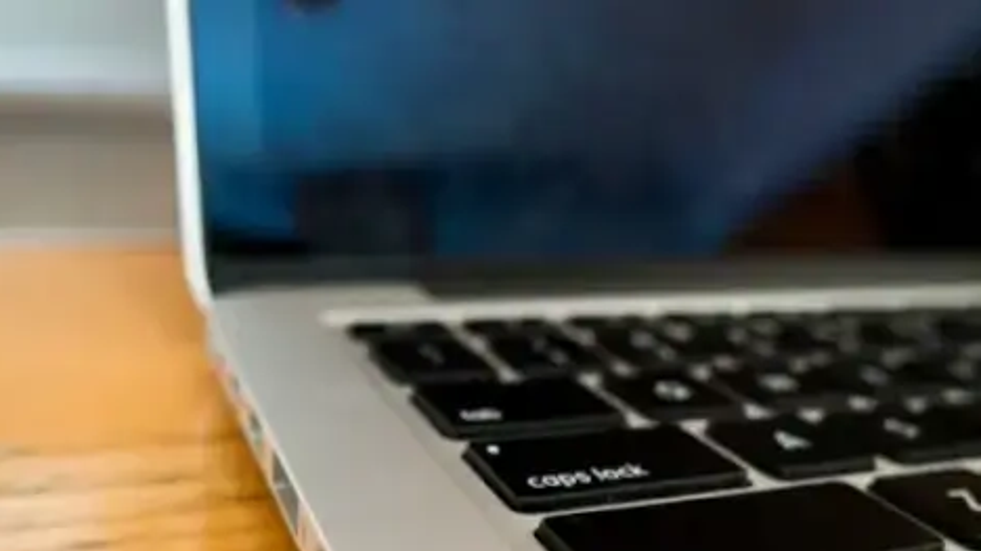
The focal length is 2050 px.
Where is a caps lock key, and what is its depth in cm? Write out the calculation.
Pixel: (600, 468)
Endpoints: (476, 470), (743, 470)
Span in pixels = 743 - 476 = 267 px
Actual span ≈ 2.8 cm
Distance = focal length × actual span / span in pixels = 2050 × 2.8 / 267 = 21.5 cm
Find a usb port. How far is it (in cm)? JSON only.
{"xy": [286, 493], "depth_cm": 22.0}
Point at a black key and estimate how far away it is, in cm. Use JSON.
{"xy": [734, 545], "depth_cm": 19.8}
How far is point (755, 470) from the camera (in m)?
0.224
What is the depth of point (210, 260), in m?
0.293
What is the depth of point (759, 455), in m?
0.226
